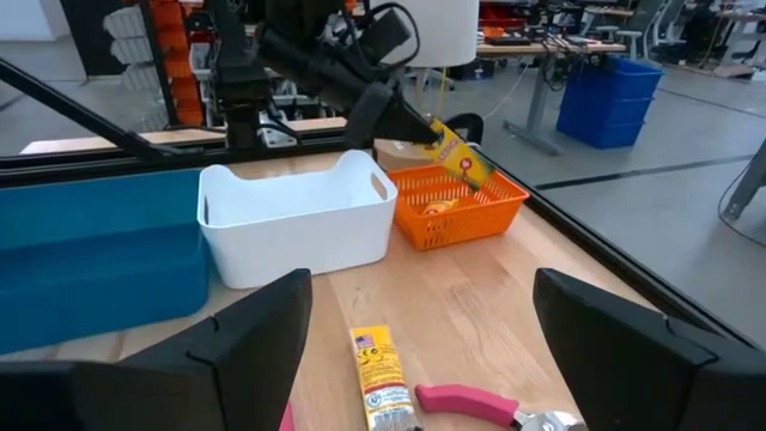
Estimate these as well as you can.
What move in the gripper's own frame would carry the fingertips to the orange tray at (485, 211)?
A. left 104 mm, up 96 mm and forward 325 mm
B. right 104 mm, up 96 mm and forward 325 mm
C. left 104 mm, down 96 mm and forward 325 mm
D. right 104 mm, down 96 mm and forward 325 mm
D.
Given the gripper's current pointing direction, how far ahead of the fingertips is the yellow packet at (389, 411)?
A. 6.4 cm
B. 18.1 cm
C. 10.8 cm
C.
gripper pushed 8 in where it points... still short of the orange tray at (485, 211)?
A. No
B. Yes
B.
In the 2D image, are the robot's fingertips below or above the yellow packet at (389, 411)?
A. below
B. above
B.
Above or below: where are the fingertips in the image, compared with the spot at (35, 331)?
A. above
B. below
A.
